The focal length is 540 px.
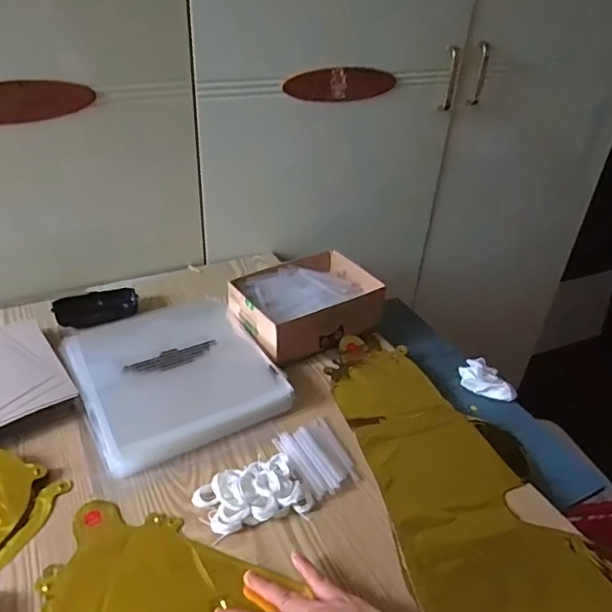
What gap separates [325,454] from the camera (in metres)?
0.579

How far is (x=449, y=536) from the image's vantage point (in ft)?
1.679

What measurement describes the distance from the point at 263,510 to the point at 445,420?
247 millimetres

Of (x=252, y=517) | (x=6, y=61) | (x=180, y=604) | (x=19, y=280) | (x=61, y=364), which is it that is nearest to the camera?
(x=180, y=604)

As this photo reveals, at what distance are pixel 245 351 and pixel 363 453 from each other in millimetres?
196

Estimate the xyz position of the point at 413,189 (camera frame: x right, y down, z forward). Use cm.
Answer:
(21.0, -22.6, 104.4)

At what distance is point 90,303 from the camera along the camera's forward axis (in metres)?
0.761

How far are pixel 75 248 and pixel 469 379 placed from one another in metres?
0.634

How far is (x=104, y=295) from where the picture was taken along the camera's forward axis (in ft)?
2.530

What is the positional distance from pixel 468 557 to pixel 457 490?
7.9 cm

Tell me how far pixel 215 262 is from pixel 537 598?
26.32 inches

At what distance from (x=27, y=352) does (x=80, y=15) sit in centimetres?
106.1

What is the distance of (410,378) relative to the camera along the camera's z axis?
0.695m

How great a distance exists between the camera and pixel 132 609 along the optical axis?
0.442 meters

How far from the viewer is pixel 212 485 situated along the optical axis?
531mm

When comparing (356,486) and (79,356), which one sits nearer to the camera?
(356,486)

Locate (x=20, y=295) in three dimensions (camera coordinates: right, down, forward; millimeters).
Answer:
(-448, -16, 839)

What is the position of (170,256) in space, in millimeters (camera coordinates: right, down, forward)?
(-229, -84, 902)

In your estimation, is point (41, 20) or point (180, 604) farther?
point (41, 20)

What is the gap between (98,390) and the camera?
607 mm

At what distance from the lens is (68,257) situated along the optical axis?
0.859 meters

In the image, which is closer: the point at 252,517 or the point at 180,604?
the point at 180,604

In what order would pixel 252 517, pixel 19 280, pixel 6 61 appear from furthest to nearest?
pixel 6 61
pixel 19 280
pixel 252 517
